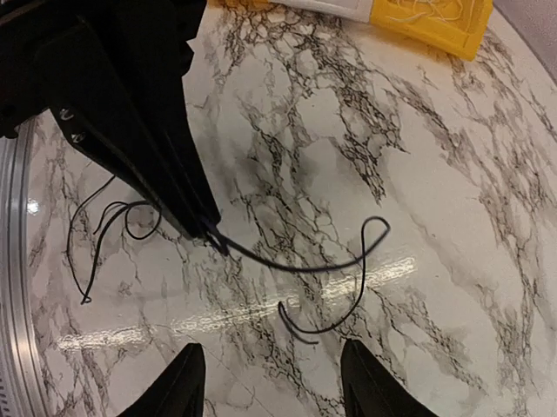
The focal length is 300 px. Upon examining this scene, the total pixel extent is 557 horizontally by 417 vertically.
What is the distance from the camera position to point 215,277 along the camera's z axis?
0.238 m

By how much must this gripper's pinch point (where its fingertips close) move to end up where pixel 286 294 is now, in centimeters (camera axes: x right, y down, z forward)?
(1.1, 1.7, 13.4)

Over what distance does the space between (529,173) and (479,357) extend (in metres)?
0.187

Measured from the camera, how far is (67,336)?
0.237 meters

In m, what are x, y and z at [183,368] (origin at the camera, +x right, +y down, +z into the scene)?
(-0.025, 0.045, 0.073)

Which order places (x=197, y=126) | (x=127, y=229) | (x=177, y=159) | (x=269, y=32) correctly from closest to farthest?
(x=177, y=159), (x=127, y=229), (x=197, y=126), (x=269, y=32)

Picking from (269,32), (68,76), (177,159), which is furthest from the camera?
(269,32)

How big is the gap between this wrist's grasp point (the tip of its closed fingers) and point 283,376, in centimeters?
14.1

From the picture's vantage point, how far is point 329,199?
0.245 metres

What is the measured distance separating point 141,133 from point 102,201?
23.7 centimetres

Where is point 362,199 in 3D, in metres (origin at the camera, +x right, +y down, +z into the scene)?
(0.075, -0.006, 0.241)

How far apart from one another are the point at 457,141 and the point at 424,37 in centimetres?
11.6

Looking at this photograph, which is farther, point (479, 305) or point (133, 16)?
point (479, 305)

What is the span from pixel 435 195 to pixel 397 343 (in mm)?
128

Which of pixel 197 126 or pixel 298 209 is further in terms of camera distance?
pixel 197 126

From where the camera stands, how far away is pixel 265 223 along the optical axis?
0.246 meters

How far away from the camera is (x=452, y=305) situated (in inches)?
8.11

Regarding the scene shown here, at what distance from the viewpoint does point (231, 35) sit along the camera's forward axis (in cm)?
31.6

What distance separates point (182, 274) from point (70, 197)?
165 mm

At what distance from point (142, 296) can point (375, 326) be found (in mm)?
197

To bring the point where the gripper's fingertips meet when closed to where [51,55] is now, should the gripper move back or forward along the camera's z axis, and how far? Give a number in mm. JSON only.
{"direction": "back", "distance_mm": 34}

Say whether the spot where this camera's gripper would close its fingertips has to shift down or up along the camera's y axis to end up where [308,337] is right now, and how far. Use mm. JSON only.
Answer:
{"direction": "down", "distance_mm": 49}

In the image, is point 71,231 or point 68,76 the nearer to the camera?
point 68,76

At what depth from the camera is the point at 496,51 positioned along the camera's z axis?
0.887ft

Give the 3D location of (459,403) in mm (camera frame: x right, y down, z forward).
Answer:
(159, 166, 180)

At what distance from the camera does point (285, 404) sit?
0.661 ft

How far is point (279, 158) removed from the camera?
26.1 cm
